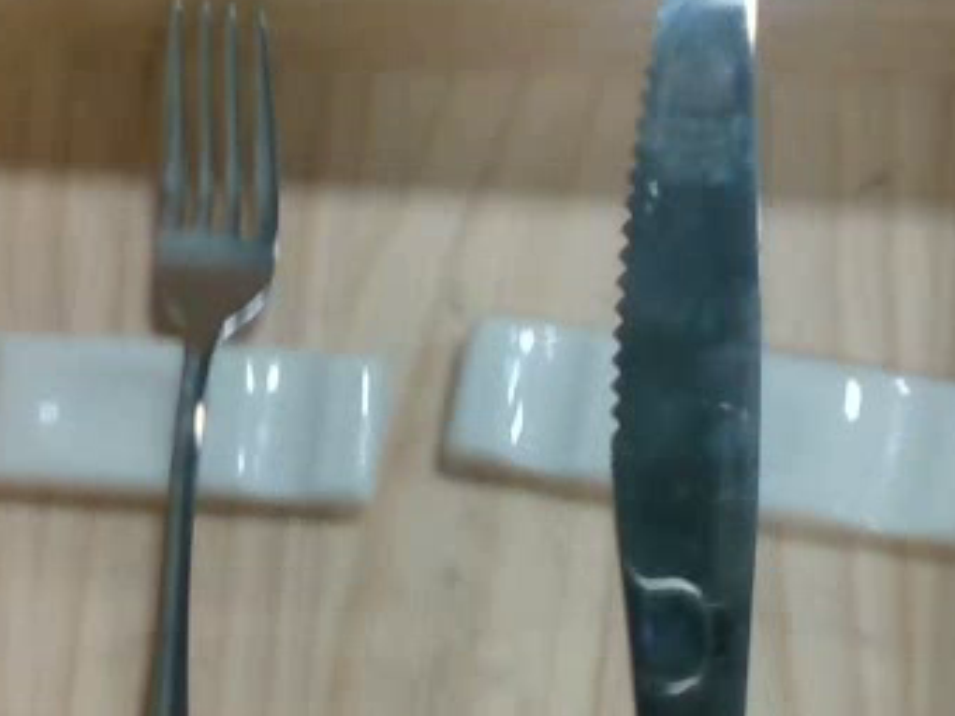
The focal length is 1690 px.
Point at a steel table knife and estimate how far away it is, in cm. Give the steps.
Pixel: (689, 529)
Opposite edges: (613, 432), (759, 432)
Size in the image = 759 - 613 = 146 px
Real size ≈ 1.5 cm
Depth = focal length · real size / size in the image = 1690 · 1.5 / 146 = 17.4 cm
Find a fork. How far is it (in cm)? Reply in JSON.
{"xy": [181, 498], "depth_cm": 38.1}
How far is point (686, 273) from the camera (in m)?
0.174
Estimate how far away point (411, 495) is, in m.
0.383
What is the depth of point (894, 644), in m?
0.367
